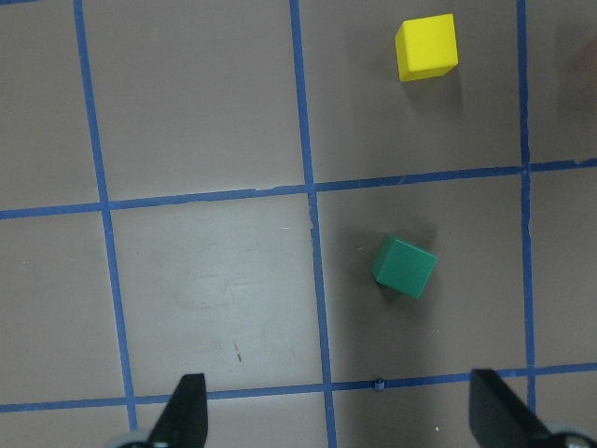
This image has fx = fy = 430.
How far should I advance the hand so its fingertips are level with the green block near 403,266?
28.8 centimetres.
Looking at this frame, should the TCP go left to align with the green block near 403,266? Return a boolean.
False
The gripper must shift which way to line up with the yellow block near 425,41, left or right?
Right.
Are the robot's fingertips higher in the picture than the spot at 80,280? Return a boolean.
False.
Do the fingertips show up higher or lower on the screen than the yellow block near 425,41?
Lower.
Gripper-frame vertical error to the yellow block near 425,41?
Up by 20.7 centimetres.
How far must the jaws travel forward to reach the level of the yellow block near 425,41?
29.1 centimetres.
